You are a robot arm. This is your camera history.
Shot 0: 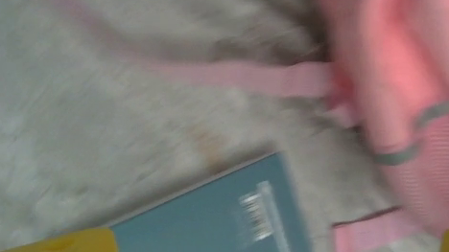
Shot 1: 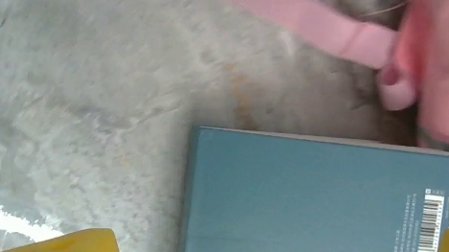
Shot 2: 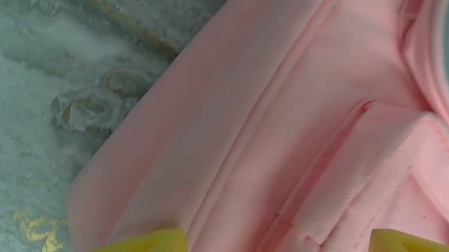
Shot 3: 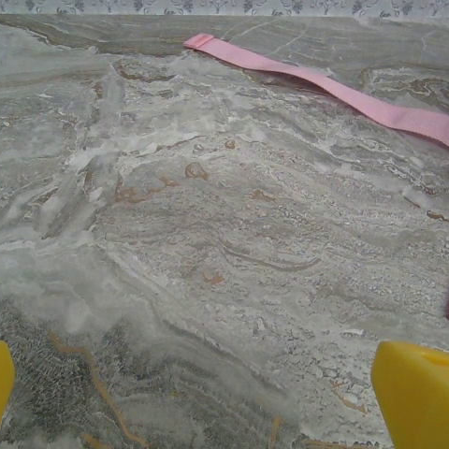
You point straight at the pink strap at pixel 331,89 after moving 10.6 centimetres right and 4.5 centimetres up.
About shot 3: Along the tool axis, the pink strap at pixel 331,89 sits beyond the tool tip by 22.6 centimetres.
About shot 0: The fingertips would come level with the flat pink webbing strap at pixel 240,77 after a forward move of 17.3 centimetres.
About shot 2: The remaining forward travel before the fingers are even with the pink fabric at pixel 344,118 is 4.9 centimetres.
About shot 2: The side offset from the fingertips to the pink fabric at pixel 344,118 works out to 2.3 centimetres right.
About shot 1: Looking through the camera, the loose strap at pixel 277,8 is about 20.2 centimetres away.
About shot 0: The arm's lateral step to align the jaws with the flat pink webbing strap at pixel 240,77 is 2.5 centimetres left.
